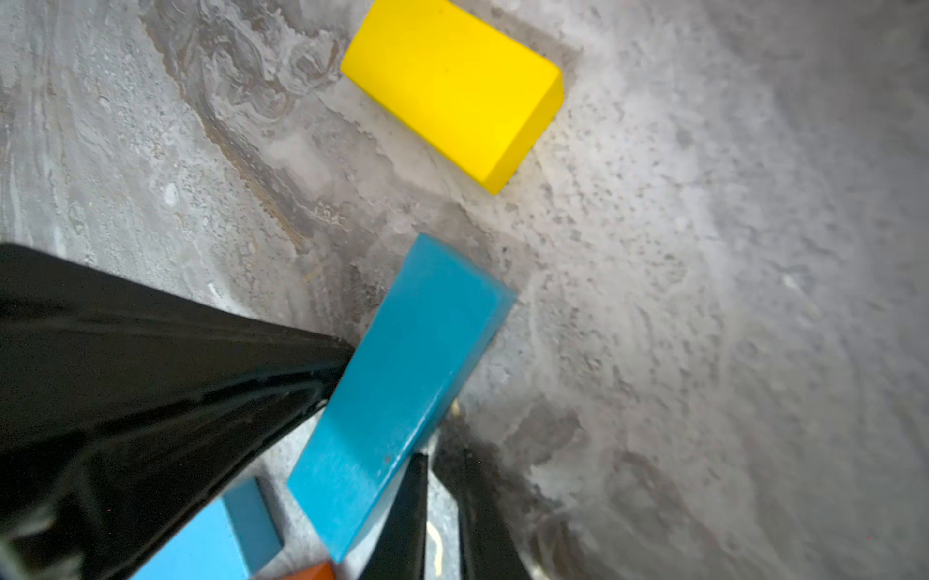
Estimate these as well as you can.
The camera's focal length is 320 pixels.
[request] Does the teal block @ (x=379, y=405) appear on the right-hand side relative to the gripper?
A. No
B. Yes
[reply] A
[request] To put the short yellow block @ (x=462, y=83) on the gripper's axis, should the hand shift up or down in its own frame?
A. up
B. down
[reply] A
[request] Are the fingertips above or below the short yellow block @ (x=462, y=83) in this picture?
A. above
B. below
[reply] B
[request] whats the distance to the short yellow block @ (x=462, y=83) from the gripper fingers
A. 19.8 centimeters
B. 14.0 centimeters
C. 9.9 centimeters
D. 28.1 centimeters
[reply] C
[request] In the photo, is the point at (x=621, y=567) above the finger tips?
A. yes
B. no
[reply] B
